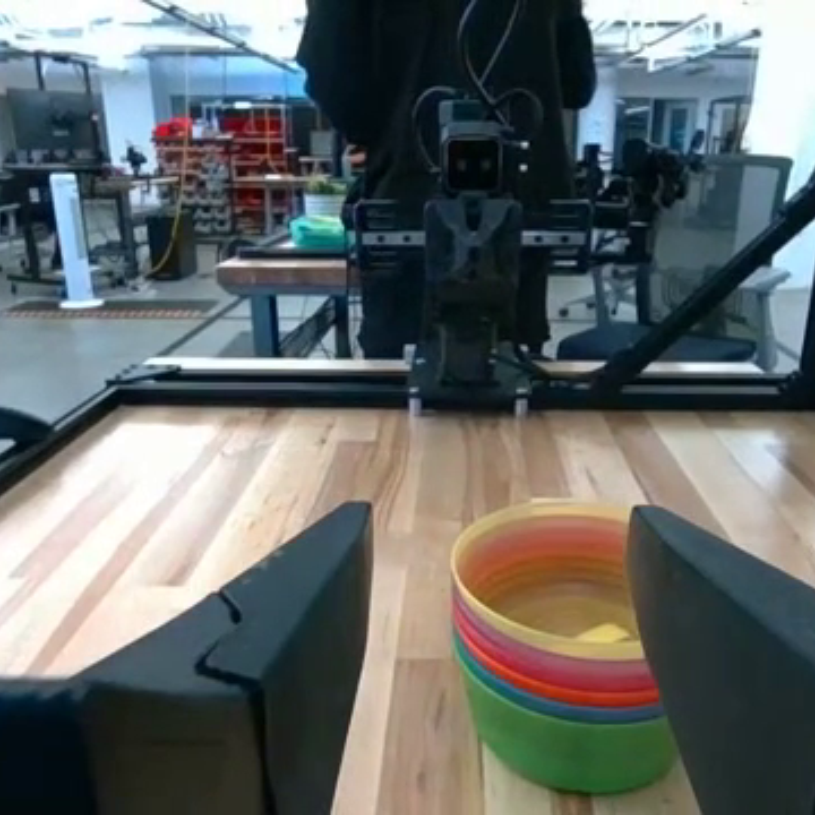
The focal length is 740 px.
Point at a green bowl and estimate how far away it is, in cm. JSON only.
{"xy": [601, 759], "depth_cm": 29.9}
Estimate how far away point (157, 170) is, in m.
5.203
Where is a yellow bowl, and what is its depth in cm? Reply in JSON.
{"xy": [555, 612], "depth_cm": 37.6}
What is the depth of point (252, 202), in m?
5.434
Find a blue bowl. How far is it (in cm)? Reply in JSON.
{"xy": [564, 711], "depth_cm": 29.3}
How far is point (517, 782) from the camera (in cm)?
31.4
